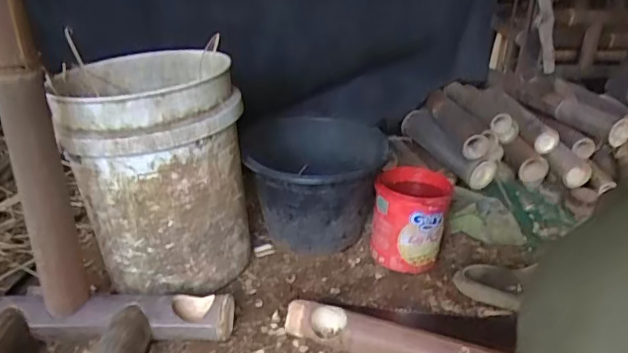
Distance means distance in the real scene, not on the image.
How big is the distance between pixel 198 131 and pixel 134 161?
3.92 inches

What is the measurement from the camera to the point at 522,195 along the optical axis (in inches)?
49.00

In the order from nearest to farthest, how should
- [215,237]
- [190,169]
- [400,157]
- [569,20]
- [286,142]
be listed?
[190,169]
[215,237]
[286,142]
[400,157]
[569,20]

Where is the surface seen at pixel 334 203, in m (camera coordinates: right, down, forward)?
(0.037, 0.047, 0.945)

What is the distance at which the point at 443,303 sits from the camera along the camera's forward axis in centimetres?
90.6

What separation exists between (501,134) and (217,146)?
746 millimetres

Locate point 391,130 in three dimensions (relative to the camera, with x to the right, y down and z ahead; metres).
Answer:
(0.204, -0.122, 1.395)

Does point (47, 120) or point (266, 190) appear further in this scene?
point (266, 190)

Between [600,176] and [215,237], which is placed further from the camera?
[600,176]

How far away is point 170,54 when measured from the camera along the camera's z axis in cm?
94.5

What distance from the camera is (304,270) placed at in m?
0.980

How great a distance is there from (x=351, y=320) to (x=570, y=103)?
901 millimetres

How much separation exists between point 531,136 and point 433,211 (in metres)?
0.535

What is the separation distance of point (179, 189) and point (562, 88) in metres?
1.225

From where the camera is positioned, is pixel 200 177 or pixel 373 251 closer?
pixel 200 177

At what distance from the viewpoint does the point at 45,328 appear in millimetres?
779

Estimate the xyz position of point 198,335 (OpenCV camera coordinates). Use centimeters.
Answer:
(-17.3, 23.8, 79.1)

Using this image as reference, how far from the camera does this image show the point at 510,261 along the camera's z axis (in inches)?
40.35

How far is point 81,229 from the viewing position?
107.6cm

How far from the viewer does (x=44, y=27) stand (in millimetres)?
1074

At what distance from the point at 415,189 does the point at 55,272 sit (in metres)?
0.653

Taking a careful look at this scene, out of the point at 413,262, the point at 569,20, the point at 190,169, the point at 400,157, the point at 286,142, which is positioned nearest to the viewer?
the point at 190,169

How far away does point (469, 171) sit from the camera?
118.7 centimetres
